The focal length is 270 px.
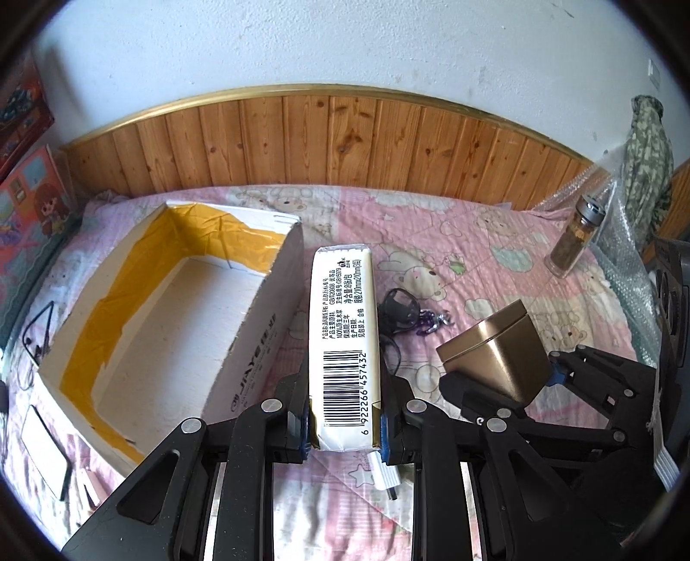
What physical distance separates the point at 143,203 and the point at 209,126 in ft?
0.813

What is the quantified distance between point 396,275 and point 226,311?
0.257m

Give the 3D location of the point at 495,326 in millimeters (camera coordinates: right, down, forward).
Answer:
(76, 20, 115)

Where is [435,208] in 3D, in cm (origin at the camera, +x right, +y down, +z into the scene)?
(20.5, -16.9, 54.0)

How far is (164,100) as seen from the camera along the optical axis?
1.217 ft

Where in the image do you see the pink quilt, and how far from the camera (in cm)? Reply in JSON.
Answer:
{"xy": [496, 242], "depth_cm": 48.6}

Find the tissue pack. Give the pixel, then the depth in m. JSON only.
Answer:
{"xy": [343, 345], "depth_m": 0.087}

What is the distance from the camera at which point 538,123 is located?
0.409 metres

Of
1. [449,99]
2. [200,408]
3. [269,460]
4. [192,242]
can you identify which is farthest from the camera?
[449,99]

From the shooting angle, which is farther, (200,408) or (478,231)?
(478,231)

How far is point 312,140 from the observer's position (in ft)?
1.600

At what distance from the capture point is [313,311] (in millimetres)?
95

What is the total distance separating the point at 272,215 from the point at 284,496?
1.004 ft

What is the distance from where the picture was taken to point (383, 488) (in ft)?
0.636

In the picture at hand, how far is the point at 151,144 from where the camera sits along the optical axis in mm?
440

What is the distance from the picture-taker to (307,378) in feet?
0.292

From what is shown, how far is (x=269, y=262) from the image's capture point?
0.354m

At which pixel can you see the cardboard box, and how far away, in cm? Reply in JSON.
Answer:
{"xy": [173, 319], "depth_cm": 32.4}

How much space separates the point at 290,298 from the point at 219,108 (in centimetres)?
43.1

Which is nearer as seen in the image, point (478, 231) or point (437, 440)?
point (437, 440)
